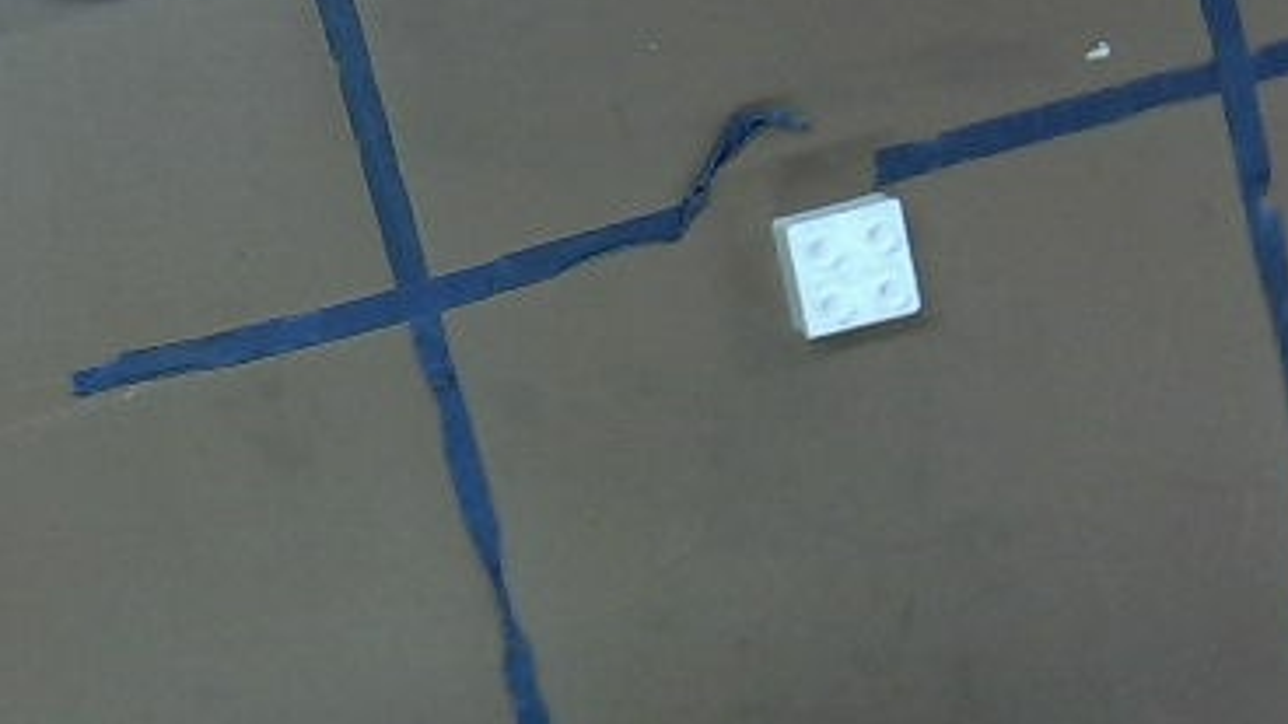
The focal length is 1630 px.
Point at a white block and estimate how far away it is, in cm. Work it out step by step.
Location: (845, 257)
Edges: (784, 282), (909, 250)
Size in the image = √((909 − 784)² + (282 − 250)²) = 129 px
True size ≈ 3.5 cm
Depth = focal length × true size ÷ size in the image = 1630 × 3.5 ÷ 129 = 44.2 cm
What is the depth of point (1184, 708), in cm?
48.3
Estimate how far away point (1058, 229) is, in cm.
46.3
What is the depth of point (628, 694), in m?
0.483
